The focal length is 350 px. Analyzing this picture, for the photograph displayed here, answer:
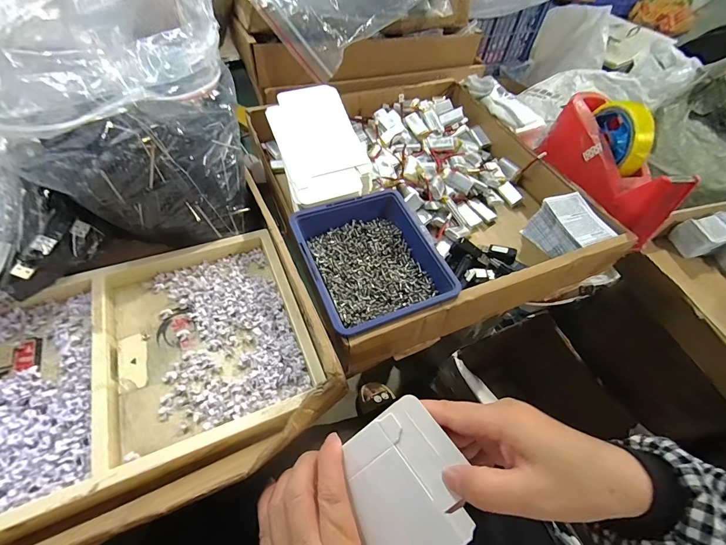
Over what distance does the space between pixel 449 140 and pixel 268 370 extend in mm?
380

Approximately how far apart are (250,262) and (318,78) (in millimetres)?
272

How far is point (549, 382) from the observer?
86.6cm

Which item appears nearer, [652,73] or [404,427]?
[404,427]

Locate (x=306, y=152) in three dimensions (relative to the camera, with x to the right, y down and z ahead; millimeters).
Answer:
(-62, -133, 384)

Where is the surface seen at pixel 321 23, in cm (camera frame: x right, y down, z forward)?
(-5.3, -31.3, 43.5)

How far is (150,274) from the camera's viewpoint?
348 millimetres

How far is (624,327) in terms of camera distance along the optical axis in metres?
0.75

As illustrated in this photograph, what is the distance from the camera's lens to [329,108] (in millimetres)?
425

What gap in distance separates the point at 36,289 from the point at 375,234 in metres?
0.31

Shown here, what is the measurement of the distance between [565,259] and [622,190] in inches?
5.50

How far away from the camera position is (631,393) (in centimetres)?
78.2

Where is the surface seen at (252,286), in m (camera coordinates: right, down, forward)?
(-0.110, 0.014, 0.345)

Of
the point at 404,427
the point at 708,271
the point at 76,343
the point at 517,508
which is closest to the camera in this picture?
the point at 517,508

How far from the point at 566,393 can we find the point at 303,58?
2.895 ft

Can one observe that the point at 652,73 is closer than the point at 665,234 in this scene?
No

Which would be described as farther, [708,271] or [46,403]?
[708,271]

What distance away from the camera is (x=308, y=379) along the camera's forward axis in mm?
298

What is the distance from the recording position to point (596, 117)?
0.44m

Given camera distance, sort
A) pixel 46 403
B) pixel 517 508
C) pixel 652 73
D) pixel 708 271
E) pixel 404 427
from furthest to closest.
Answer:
pixel 652 73 > pixel 708 271 > pixel 46 403 > pixel 404 427 > pixel 517 508

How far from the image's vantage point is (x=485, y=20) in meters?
1.35

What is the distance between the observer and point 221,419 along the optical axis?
27.3cm

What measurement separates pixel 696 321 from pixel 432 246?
46.6cm
